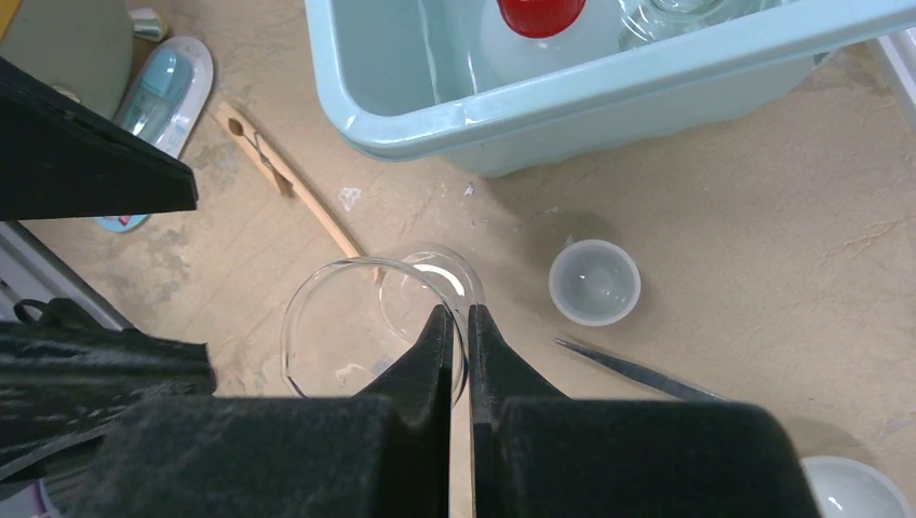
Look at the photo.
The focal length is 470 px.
front-most of the white bowl seen at (853,490), the bottle seen at (542,35) = The bottle.
estimated width of the tiny white cup seen at (593,281) = 4.6 cm.
